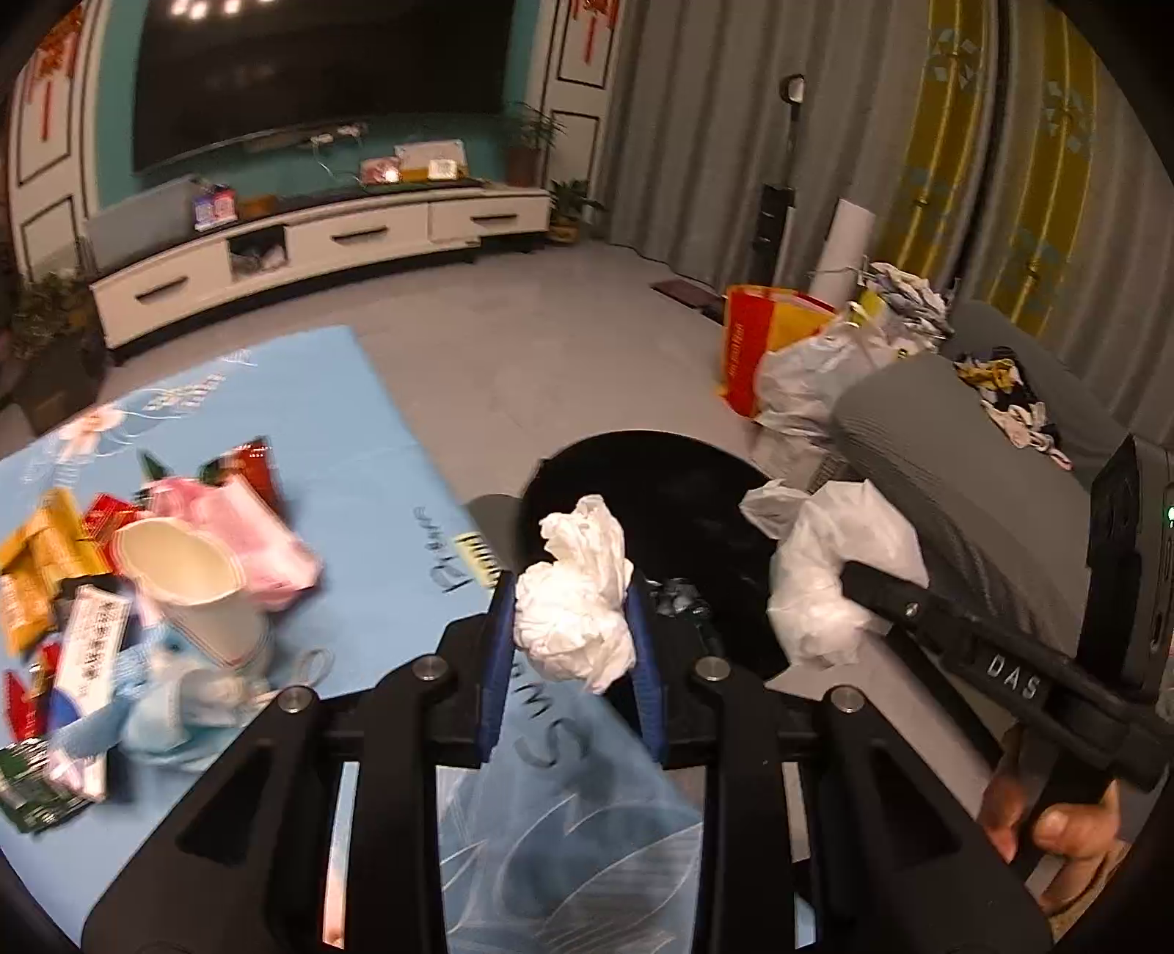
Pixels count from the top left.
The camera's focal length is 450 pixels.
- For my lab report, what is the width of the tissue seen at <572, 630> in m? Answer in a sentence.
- That'd be about 0.028 m.
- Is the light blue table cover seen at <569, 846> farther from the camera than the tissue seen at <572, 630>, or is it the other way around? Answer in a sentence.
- The light blue table cover sits farther back.
